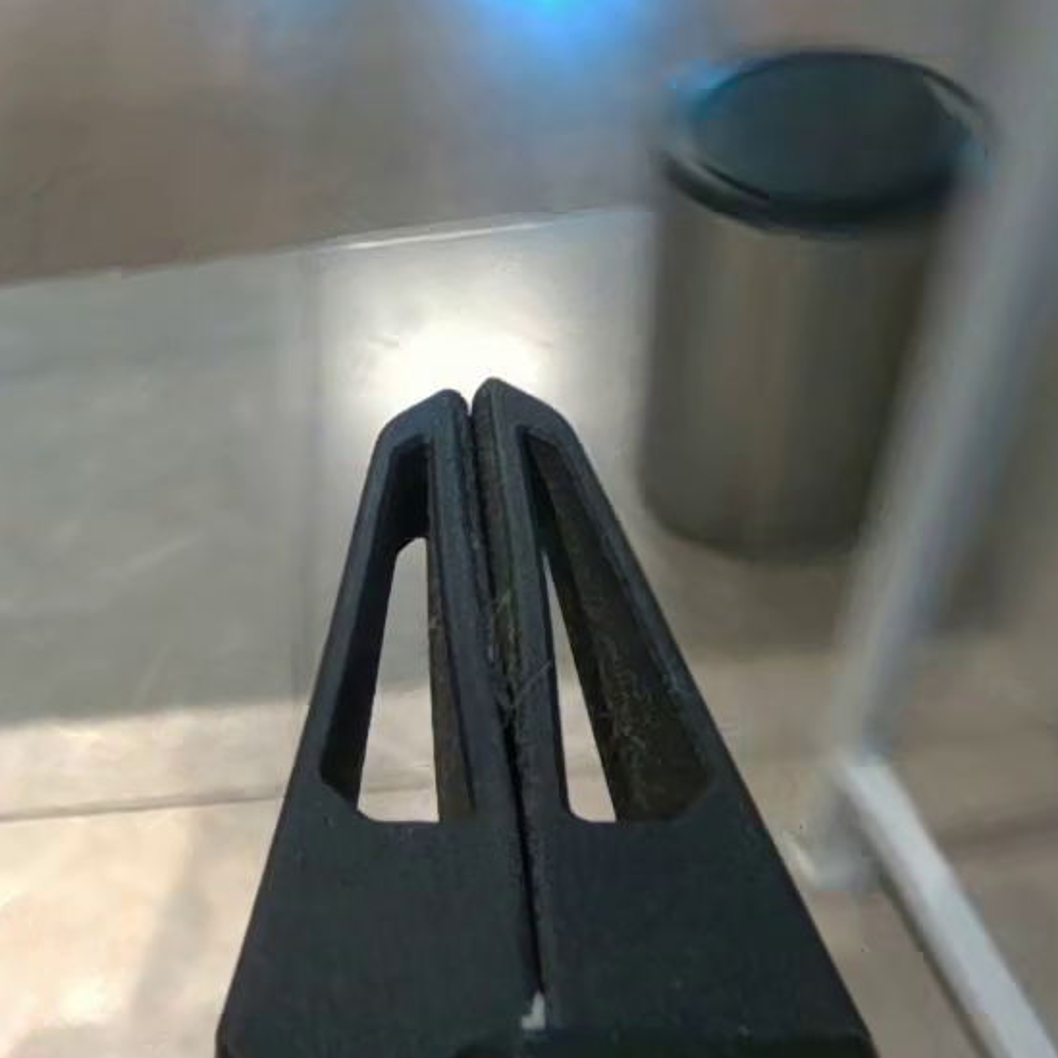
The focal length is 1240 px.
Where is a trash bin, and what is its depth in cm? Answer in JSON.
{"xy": [818, 149], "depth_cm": 76.1}
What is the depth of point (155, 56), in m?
1.509
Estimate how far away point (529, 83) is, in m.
1.373
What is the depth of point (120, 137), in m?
1.403
